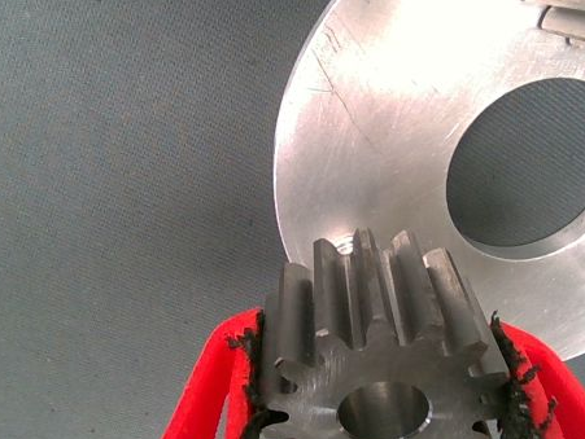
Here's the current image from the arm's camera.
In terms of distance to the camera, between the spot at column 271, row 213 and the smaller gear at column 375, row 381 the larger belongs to the spot at column 271, row 213.
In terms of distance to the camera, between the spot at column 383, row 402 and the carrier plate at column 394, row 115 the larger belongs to the carrier plate at column 394, row 115.
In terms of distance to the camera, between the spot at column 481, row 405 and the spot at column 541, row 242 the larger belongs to the spot at column 541, row 242.
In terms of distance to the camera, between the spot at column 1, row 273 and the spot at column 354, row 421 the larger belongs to the spot at column 1, row 273.
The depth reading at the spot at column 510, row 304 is 0.15 m.
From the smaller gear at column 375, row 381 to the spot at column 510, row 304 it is 0.09 m.
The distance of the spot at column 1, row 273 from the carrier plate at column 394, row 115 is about 0.11 m.
